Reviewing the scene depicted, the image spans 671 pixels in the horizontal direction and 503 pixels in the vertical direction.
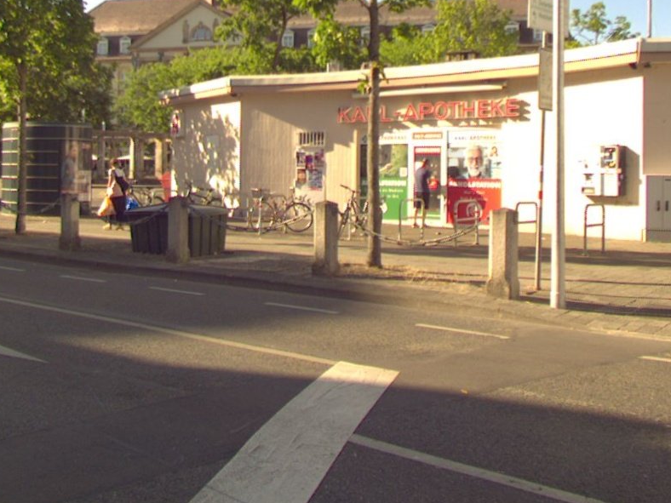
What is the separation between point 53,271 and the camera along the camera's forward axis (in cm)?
1235

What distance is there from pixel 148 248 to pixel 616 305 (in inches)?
312

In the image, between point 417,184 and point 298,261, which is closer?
point 298,261

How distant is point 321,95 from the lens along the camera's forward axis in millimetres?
23501

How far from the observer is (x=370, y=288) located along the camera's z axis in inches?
414

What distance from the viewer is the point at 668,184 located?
17.4 metres

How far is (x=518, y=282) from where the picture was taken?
33.1ft

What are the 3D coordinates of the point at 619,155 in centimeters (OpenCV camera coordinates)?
(588, -197, 1815)

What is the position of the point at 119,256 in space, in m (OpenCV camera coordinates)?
(-3.51, 0.09, 13.63)

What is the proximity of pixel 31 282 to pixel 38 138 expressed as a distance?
48.1 ft

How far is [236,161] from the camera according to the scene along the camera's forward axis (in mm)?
24636

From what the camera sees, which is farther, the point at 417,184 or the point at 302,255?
the point at 417,184

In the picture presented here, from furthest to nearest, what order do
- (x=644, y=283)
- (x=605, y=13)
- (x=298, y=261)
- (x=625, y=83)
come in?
(x=605, y=13)
(x=625, y=83)
(x=298, y=261)
(x=644, y=283)

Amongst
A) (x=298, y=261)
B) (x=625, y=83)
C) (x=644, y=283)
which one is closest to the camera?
(x=644, y=283)

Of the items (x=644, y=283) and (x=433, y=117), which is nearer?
(x=644, y=283)

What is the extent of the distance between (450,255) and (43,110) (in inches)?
735

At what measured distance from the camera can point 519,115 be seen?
2026 cm

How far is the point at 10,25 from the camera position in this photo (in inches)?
665

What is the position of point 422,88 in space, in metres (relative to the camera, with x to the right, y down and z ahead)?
(2.20, -4.03, 21.54)

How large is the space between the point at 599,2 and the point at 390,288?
130 ft

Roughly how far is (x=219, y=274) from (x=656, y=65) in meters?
10.7

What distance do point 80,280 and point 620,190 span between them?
39.3 ft

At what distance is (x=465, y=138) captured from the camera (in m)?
21.4
